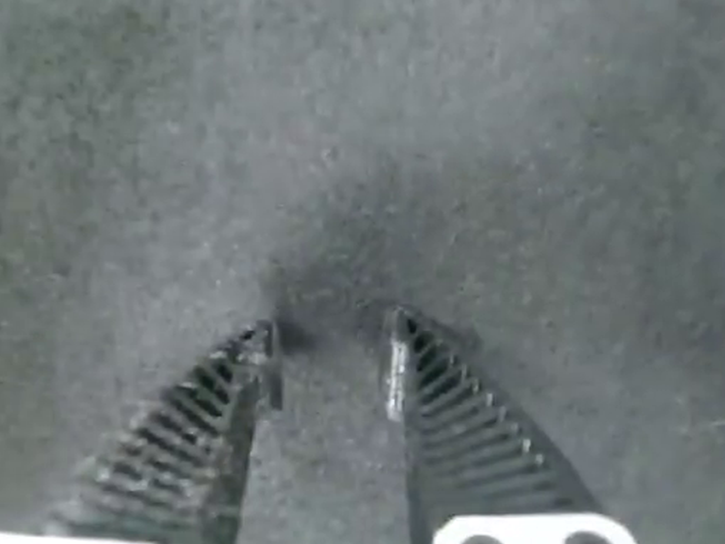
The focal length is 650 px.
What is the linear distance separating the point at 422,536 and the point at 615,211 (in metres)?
0.064

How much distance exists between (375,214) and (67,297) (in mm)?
58

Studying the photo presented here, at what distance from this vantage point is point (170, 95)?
0.106 meters

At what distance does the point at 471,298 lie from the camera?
0.117 m

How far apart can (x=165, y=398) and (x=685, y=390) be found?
0.094 m

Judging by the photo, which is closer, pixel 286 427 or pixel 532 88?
pixel 532 88

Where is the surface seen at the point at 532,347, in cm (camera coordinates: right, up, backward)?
(3.1, -1.4, -12.0)

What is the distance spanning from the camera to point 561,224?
0.371ft

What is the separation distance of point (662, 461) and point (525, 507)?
58 millimetres

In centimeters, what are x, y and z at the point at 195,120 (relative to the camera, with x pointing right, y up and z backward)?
(-2.8, 2.5, -10.7)

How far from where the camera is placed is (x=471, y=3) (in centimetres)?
10.2

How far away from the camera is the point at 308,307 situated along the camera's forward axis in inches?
4.67

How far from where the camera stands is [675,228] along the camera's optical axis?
0.375ft

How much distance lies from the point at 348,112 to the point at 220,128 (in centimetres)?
2.1

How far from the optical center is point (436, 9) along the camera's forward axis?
102 mm

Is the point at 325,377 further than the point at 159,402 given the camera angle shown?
Yes

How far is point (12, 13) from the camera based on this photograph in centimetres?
10.2

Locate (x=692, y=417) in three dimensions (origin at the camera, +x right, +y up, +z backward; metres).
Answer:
(0.062, -0.027, -0.126)

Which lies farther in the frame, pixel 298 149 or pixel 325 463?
pixel 325 463

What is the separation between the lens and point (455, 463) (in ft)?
0.296

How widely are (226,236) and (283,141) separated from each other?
2.0 centimetres
